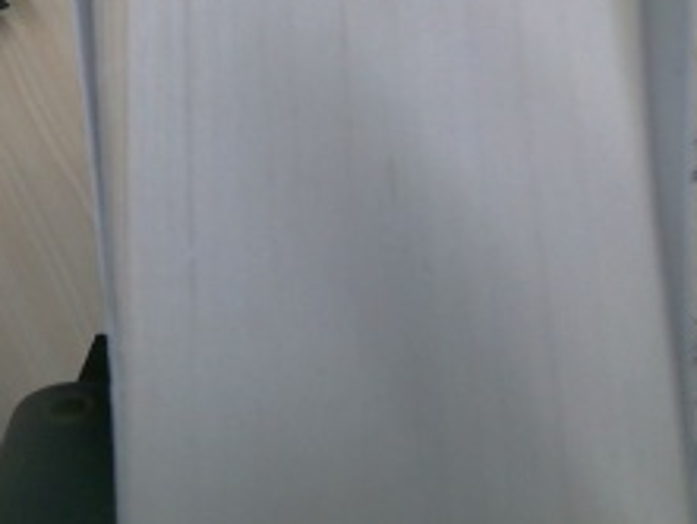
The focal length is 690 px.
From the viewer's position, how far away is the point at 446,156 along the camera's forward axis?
6.8cm

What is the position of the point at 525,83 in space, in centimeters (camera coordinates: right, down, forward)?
(1.7, -1.7, 7.0)

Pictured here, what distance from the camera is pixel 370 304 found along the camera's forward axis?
6.6 cm

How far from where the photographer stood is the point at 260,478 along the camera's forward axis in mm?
62

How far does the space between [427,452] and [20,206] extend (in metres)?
0.291

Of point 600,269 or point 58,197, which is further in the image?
point 58,197

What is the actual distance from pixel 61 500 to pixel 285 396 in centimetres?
2.5

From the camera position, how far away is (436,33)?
6.9 centimetres

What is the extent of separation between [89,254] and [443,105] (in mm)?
268

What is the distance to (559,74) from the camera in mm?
70

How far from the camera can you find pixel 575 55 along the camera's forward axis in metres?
0.071

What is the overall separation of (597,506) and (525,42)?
0.044 meters

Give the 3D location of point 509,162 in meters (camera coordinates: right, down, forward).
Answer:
(0.015, -0.010, 0.069)

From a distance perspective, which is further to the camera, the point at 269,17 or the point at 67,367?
the point at 67,367

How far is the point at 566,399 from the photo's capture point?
67mm

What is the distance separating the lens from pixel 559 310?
2.67 inches

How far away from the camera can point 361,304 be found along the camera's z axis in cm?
6.5

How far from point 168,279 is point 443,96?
0.104ft

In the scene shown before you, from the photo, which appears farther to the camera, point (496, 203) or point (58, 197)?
point (58, 197)

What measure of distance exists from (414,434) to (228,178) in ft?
0.097

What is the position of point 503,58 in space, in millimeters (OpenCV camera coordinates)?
(15, -20, 70)
